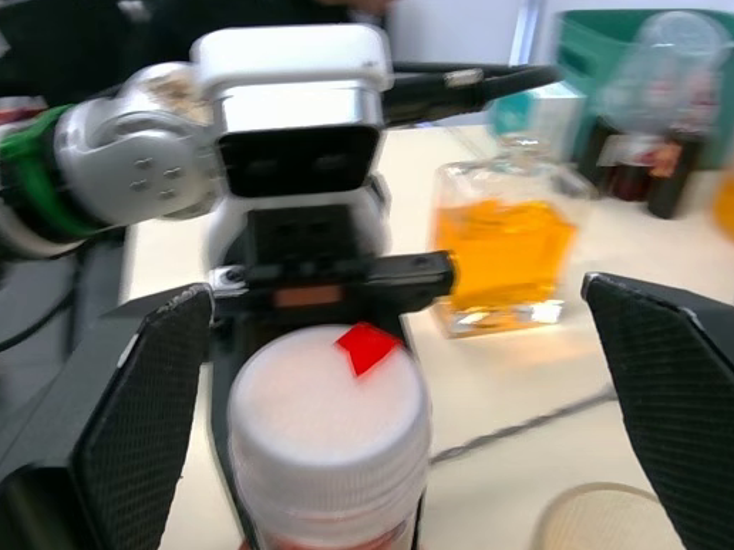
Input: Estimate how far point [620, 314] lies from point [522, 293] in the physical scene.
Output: 308 millimeters.
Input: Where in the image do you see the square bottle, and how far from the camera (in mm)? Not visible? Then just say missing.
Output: [507, 239], 367 millimeters
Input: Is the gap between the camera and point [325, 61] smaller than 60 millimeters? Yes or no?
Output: No.
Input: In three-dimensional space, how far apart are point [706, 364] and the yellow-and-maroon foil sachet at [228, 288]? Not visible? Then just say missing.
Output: missing
